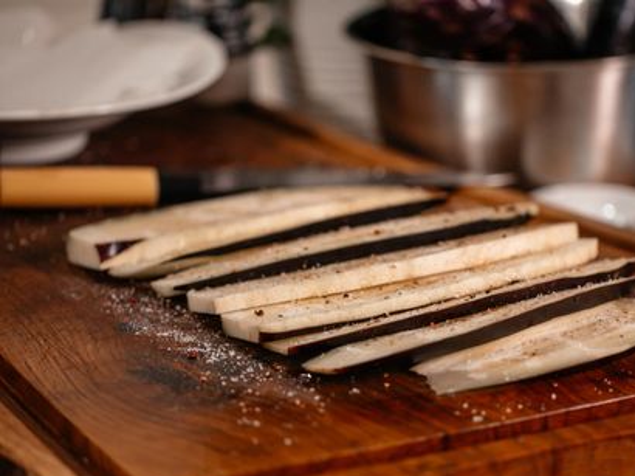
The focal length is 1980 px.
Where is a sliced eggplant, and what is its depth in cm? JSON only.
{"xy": [344, 247], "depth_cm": 92.4}
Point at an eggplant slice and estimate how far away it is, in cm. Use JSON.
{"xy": [383, 267], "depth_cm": 89.0}
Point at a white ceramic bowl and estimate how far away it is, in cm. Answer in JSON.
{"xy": [601, 202], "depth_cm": 112.7}
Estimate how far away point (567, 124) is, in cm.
114.7
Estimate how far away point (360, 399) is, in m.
0.821
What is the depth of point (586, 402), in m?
0.816
